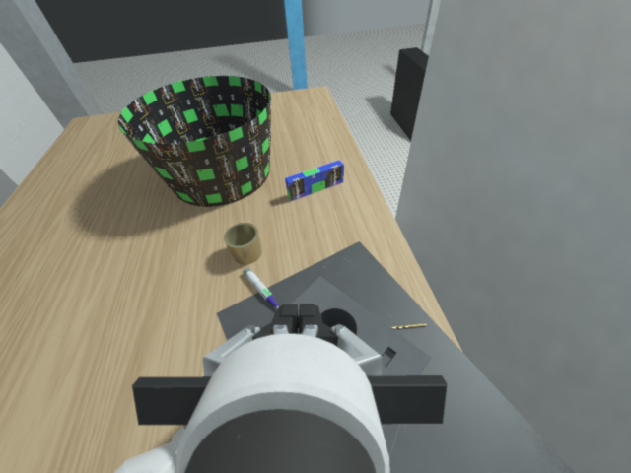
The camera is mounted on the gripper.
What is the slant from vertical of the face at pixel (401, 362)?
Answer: 90 degrees
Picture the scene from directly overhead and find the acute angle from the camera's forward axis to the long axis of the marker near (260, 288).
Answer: 37 degrees
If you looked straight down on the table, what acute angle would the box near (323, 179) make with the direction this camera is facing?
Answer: 67 degrees
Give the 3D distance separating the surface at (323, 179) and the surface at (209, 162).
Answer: 8.1 in
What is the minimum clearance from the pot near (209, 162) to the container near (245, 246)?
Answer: 3.8 in
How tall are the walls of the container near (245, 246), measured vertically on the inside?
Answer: 1.6 in
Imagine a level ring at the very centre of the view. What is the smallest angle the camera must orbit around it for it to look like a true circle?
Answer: 42 degrees
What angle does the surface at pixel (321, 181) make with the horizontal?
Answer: 90 degrees
